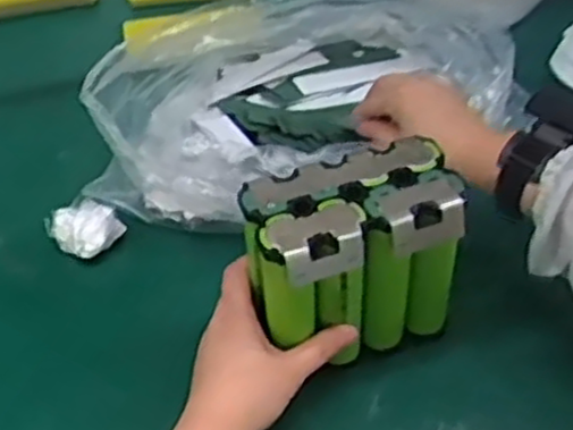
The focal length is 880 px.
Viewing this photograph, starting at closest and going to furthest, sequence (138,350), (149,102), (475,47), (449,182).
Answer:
(449,182) → (138,350) → (149,102) → (475,47)

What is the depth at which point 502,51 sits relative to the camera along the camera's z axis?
80.4cm

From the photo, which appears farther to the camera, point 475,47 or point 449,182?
point 475,47

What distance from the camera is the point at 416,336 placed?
0.647 m

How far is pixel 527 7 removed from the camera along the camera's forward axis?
96.6cm

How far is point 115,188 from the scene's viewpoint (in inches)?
29.60

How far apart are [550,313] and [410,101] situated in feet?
0.662

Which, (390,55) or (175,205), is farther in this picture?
(390,55)

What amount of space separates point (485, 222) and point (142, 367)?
298 millimetres

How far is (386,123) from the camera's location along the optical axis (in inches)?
28.26

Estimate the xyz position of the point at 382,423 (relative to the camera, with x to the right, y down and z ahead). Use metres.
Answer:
(0.066, 0.143, 0.596)

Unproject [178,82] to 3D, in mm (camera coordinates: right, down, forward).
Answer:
(-94, -116, 775)

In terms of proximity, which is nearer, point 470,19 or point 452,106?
point 452,106

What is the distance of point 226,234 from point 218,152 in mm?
67

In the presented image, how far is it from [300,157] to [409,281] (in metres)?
0.175

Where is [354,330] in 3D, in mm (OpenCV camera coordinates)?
(46, 78, 592)

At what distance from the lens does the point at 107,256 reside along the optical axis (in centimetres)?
72.1

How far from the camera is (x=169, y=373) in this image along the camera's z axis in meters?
0.638

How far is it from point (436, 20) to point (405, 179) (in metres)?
0.310

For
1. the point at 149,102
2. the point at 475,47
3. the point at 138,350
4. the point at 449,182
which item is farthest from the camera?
the point at 475,47

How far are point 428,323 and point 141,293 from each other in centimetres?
22.8

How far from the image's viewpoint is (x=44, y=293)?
26.93 inches

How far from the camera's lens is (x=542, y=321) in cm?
65.4
